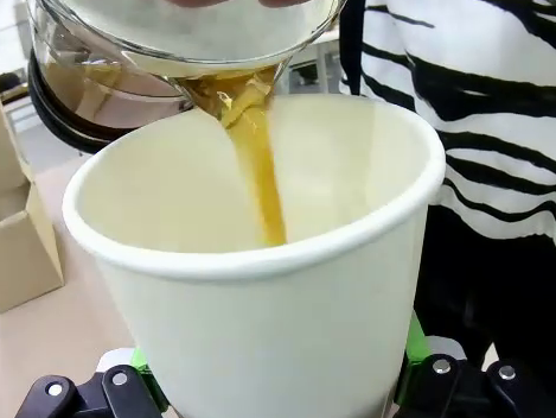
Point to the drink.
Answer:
(261,181)

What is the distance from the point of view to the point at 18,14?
4.857 m

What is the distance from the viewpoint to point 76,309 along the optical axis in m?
0.367

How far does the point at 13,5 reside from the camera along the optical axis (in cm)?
476.0

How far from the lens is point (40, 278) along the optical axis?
0.384 metres

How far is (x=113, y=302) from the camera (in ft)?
1.216

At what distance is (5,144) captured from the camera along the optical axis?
401 mm

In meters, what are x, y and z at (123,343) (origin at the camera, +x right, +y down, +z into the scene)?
(-0.122, 0.109, 0.320)

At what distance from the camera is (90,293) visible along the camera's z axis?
1.266ft

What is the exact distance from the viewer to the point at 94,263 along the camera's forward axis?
43.2cm
